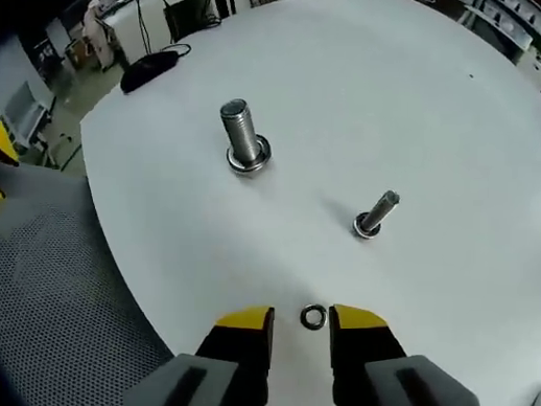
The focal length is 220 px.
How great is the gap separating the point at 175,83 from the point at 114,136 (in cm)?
11.5

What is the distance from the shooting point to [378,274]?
0.142 meters

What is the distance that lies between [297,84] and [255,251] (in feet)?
0.624

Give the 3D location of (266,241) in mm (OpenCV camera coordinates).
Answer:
(-3, 28, 162)

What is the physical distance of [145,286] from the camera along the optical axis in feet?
0.522

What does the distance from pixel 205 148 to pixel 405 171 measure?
0.190 m

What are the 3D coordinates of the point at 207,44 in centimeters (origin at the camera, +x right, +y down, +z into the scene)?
(-12.0, -28.0, 30.7)

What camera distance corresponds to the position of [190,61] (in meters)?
0.287

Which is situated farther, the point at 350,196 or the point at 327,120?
the point at 327,120

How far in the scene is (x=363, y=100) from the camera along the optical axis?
20.9cm

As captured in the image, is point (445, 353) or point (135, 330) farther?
point (135, 330)

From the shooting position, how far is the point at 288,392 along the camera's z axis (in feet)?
0.379

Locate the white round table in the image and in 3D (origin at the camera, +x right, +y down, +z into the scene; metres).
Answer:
(445, 96), at (0.237, -0.153, 0.208)

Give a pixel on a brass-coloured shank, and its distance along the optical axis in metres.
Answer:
[376, 215], 0.122 metres

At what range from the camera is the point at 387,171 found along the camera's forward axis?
17.3 centimetres

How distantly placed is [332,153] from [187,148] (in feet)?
0.463

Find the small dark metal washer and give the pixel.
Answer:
(312, 317)

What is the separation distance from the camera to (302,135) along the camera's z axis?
196 millimetres

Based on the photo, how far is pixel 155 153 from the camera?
0.213 m

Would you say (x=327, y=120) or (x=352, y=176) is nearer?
(x=352, y=176)
